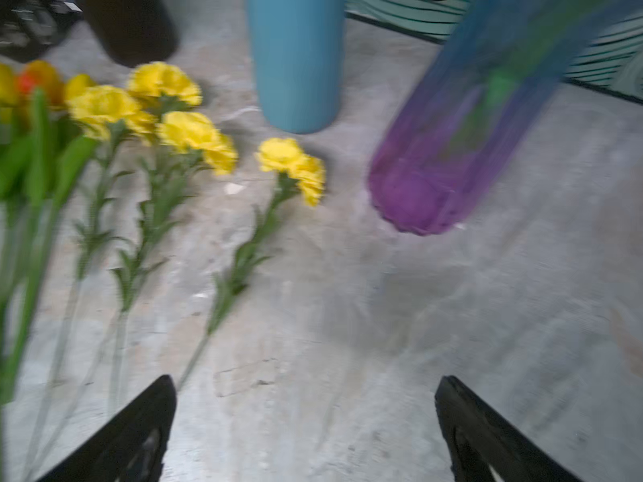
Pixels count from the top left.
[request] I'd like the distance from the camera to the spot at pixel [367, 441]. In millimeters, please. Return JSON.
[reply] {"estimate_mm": 230}
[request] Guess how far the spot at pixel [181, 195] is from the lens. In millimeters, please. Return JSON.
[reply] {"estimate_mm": 291}
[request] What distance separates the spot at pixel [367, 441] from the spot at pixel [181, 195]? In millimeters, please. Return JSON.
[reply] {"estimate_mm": 287}
